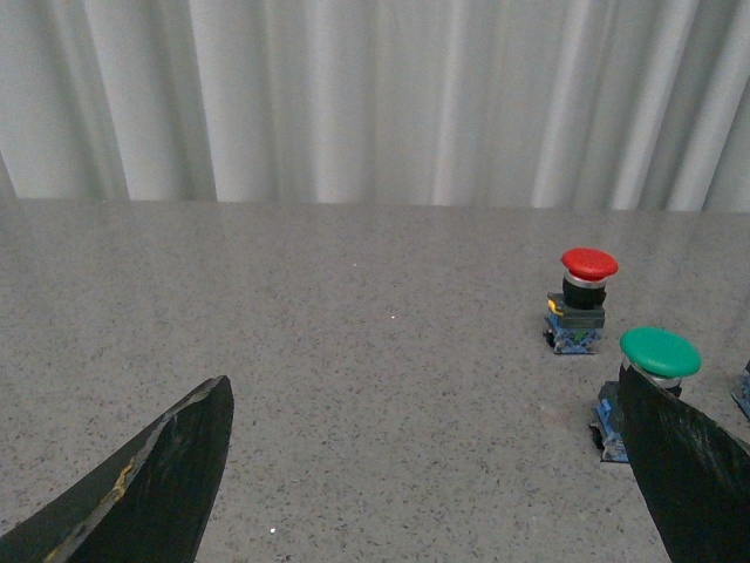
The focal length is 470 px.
Does reaching the green-capped button mean moving the hand left or right?
right
Would moving the gripper 5 cm in its pointing direction leave it still before the green-capped button? Write 1 for yes and 0 for no.
1
